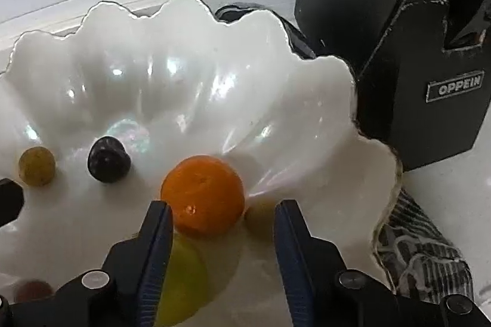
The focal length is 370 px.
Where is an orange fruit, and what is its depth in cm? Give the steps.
Position in the image: (203, 191)
Endpoints: (186, 158), (222, 234)
Span in the image = √((222 − 186)² + (234 − 158)²) = 84 px
Real span ≈ 4.4 cm
Depth = focal length × real span / span in the image = 370 × 4.4 / 84 = 19.4 cm
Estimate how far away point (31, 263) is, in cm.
19.5
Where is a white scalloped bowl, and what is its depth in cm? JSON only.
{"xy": [179, 84], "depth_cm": 25.2}
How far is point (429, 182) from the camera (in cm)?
20.8
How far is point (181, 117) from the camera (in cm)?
24.9
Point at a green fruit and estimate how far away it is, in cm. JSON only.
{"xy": [186, 291], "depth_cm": 14.4}
